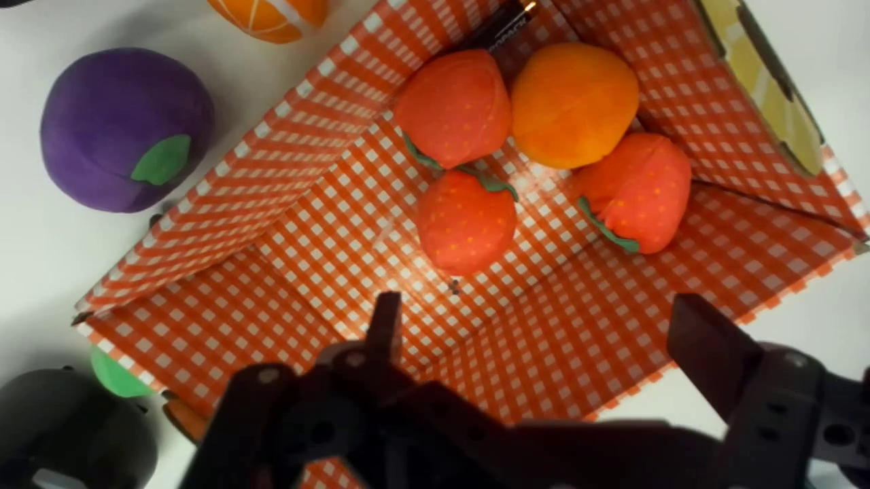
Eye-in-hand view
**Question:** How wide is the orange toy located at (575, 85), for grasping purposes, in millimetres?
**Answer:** Around 54mm.

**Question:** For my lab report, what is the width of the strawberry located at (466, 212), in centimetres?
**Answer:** Around 5.0cm.

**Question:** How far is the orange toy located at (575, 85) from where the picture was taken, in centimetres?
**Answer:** Around 21.4cm.

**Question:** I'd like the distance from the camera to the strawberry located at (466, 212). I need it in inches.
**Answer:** Around 9.1in.

